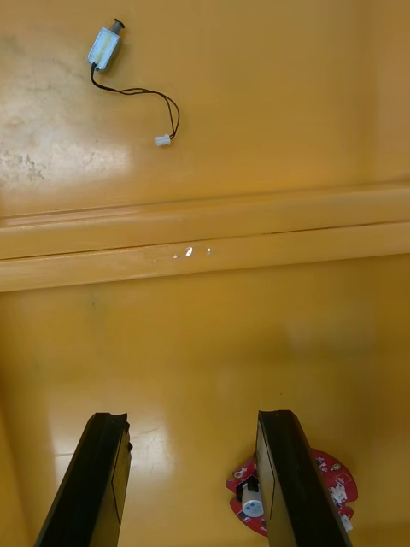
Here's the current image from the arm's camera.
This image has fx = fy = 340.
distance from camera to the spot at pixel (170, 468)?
248 mm
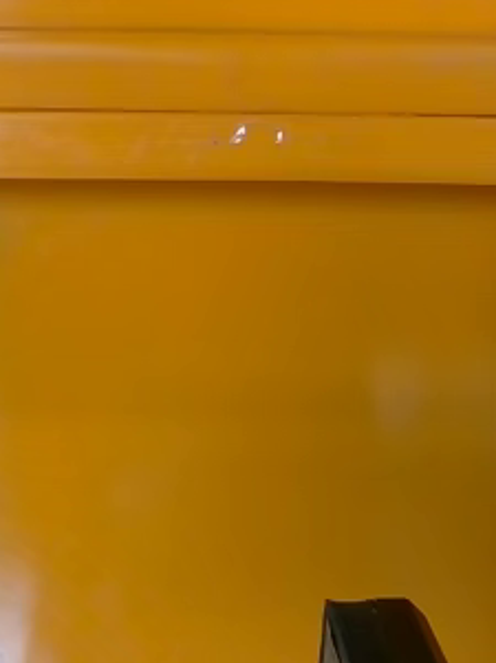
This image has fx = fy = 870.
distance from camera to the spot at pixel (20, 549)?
283 mm
